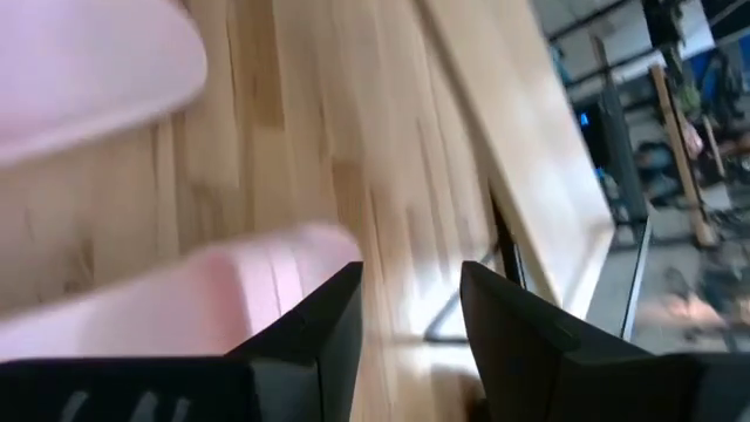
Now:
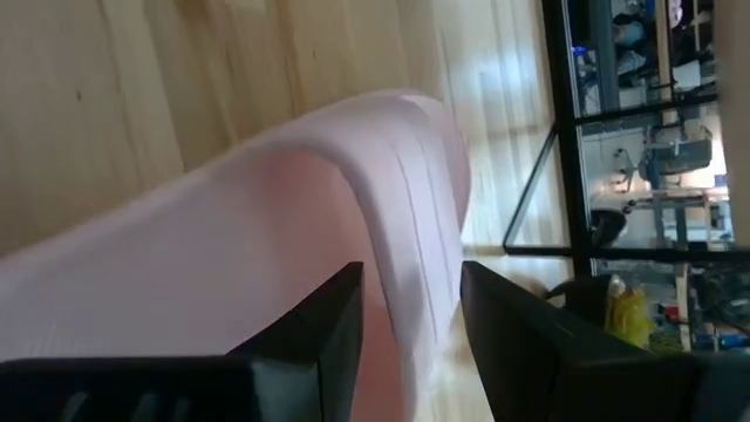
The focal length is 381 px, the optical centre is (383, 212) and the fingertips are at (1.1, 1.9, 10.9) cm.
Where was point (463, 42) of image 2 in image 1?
[392, 187]
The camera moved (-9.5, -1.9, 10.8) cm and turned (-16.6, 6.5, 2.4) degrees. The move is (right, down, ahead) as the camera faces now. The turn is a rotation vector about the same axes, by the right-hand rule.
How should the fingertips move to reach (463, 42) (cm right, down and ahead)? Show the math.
In image 1: (392, 187)
Lens distortion: small
Corrected for the turn = (392, 187) rotated by (16.6, -6.5, -2.4) degrees = (344, 71)
Parallax in x = 344 - 463 = -119 px
Pixels from centre = 344 - 383 = -39 px
Depth = (focal length * move right - pixels from centre * move ahead) / parallax = (381 * (-9.5) - (-39) * 10.8) / (-119) = (-3619.5 - (-421.2)) / (-119) = -3198.3 / (-119) = 26.9 cm
Right of the camera = (x - centre x) * depth / focal length = (463 - 383) * 26.9 / 381 = 5.6 cm
Down from the camera = (y - centre y) * depth / focal length = (42 - 212) * 26.9 / 381 = -12.0 cm
From the fingertips = (right, down, depth) - fingertips = (5.6, -12.0, 26.9) - (1.1, 1.9, 10.9) = (4.5, -13.9, 16.0) cm
Is that point where the fingertips would close? no
